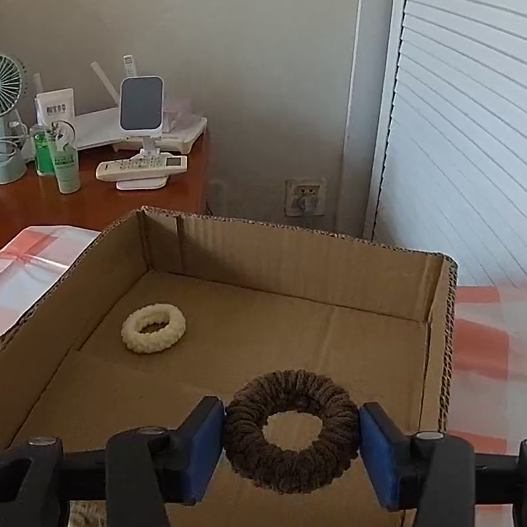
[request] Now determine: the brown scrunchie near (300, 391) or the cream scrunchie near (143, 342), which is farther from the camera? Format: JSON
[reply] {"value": "cream scrunchie"}
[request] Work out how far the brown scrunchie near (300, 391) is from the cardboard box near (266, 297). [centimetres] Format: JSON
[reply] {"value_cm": 26.7}
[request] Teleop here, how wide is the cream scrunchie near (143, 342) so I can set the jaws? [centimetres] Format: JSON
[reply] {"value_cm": 4.7}
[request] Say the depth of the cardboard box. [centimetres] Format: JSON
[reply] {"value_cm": 40.5}
